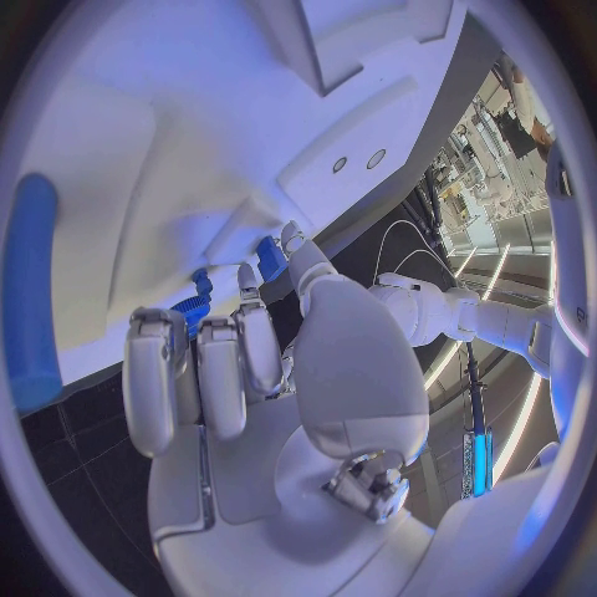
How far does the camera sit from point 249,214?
100 millimetres

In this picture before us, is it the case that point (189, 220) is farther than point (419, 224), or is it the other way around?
point (419, 224)

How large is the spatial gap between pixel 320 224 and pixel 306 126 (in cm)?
12.4

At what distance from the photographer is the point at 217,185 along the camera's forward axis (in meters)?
0.071

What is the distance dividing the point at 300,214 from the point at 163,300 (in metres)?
0.136

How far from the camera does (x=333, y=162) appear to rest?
0.321 feet

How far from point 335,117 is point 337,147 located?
0.054ft

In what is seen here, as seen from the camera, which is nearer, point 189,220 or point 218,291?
point 189,220

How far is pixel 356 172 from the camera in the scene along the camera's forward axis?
127mm

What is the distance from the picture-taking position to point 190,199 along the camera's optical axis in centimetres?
6.6

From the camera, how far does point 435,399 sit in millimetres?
2338

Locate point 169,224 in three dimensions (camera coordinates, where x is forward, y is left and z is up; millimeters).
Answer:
(67, 62, 29)

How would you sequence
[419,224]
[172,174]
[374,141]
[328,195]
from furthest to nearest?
1. [419,224]
2. [328,195]
3. [374,141]
4. [172,174]

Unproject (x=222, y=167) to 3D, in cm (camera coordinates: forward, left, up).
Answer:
(6.4, 3.3, 4.8)

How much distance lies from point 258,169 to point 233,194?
0.018 metres

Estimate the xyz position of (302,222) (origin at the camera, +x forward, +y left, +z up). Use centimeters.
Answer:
(16.5, -0.9, 6.3)

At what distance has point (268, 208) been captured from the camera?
0.360 ft

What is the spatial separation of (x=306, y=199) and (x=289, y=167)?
0.034 metres

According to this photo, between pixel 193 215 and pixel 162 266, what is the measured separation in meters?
0.037

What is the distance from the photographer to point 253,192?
9.1 cm

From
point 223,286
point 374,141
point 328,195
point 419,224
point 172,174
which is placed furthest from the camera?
point 419,224

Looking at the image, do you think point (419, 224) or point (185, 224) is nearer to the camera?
point (185, 224)

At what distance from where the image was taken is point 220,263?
12.1 cm
